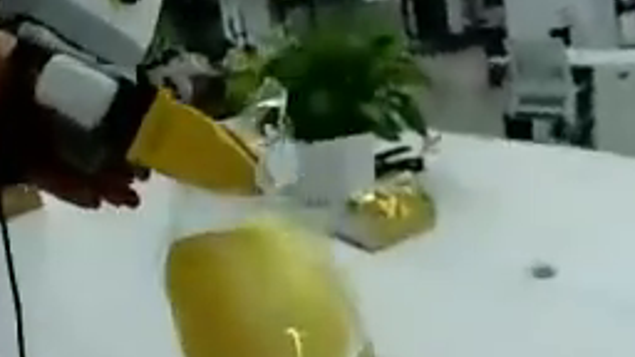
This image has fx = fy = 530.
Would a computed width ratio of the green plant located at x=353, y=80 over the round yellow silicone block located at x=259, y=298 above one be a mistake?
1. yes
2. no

2

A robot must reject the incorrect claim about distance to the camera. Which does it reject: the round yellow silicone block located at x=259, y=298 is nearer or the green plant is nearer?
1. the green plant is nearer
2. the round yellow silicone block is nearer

1

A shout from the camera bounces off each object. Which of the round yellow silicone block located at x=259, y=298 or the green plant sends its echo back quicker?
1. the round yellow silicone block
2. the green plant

1

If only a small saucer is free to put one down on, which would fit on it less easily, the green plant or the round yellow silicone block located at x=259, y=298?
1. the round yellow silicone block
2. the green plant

2

